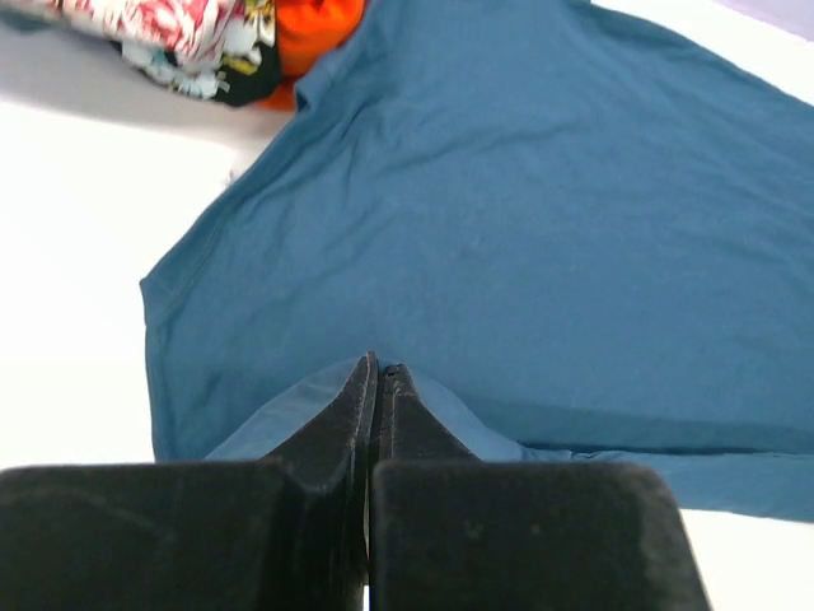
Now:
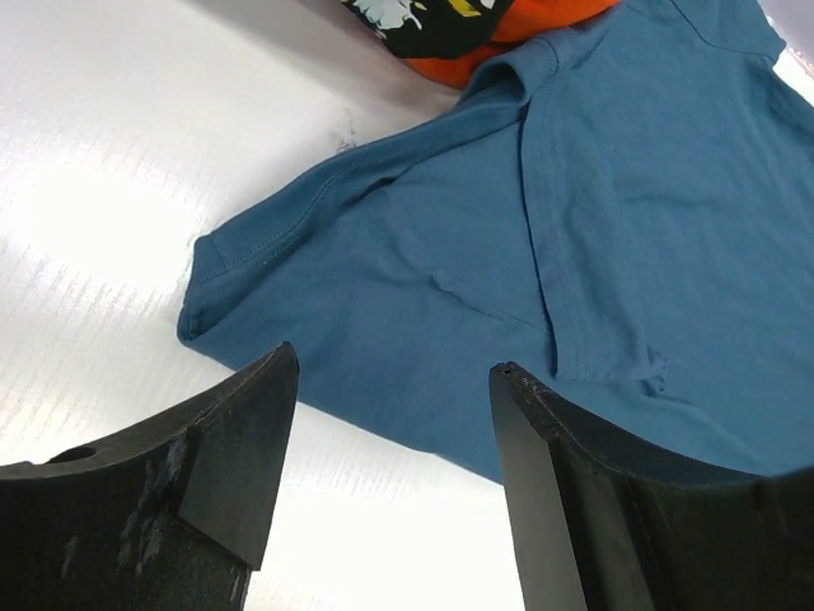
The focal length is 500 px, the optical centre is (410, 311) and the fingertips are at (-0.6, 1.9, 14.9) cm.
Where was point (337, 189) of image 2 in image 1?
[232, 217]
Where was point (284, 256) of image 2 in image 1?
[202, 273]
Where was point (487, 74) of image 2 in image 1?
[297, 97]
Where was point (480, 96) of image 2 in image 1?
[297, 115]
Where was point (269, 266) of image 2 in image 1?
[194, 283]
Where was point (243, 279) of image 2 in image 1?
[180, 298]
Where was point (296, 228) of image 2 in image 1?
[207, 253]
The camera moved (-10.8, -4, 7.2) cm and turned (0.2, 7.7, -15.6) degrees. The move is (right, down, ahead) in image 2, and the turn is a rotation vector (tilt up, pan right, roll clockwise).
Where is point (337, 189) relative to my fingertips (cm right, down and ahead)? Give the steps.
In image 1: (232, 217)
Lens distortion: small
Corrected for the turn = (232, 217) rotated by (-0.2, -7.7, 15.6) degrees = (187, 157)
Parallax in x = 187 - 337 = -150 px
Pixels from centre = 187 - 410 = -223 px
Depth = (focal length × move right - pixels from centre × move ahead) / parallax = (500 × (-10.8) - (-223) × 7.2) / (-150) = (-5400 - (-1605.6)) / (-150) = -3794.4 / (-150) = 25.3 cm
Right of the camera = (x - centre x) × depth / focal length = (337 - 410) × 25.3 / 500 = -3.7 cm
Down from the camera = (y - centre y) × depth / focal length = (189 - 311) × 25.3 / 500 = -6.2 cm
From the fingertips = (right, down, depth) - fingertips = (-3.7, -6.2, 25.3) - (-0.6, 1.9, 14.9) = (-3.1, -8.1, 10.4) cm
Between the fingers? no
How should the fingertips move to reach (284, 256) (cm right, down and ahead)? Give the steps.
In image 1: (202, 273)
Lens distortion: small
Corrected for the turn = (202, 273) rotated by (-0.2, -7.7, 15.6) degrees = (138, 205)
Parallax in x = 138 - 284 = -146 px
Pixels from centre = 138 - 410 = -272 px
Depth = (focal length × move right - pixels from centre × move ahead) / parallax = (500 × (-10.8) - (-272) × 7.2) / (-146) = (-5400 - (-1958.4)) / (-146) = -3441.6 / (-146) = 23.6 cm
Right of the camera = (x - centre x) × depth / focal length = (284 - 410) × 23.6 / 500 = -5.9 cm
Down from the camera = (y - centre y) × depth / focal length = (256 - 311) × 23.6 / 500 = -2.6 cm
From the fingertips = (right, down, depth) - fingertips = (-5.9, -2.6, 23.6) - (-0.6, 1.9, 14.9) = (-5.3, -4.5, 8.7) cm
Between the fingers? no
